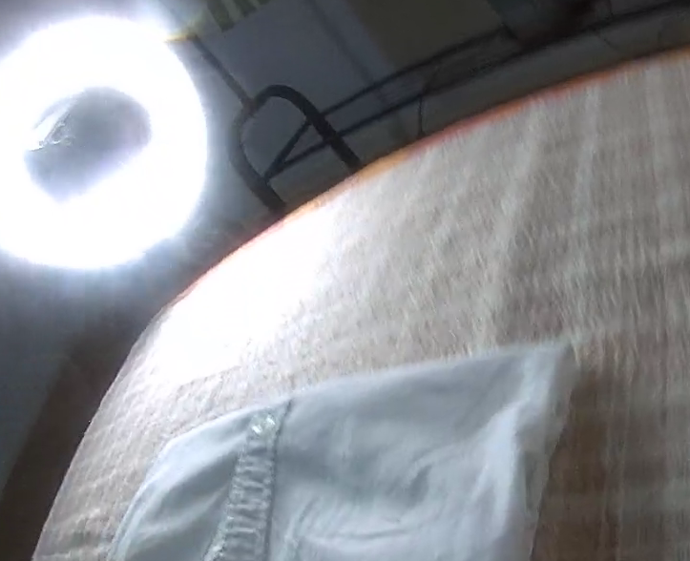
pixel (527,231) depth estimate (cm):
30.0
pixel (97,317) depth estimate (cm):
285.7
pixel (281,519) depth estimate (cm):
23.4
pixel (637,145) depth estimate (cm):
30.2
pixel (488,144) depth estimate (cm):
42.7
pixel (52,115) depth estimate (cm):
56.1
